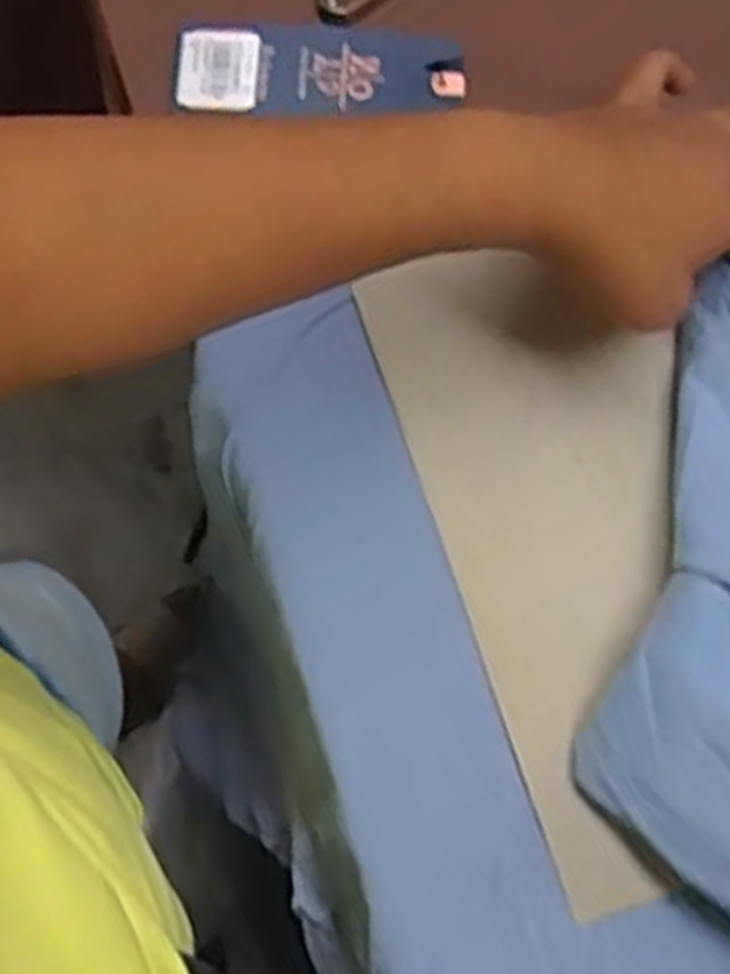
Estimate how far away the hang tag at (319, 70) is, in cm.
51.1
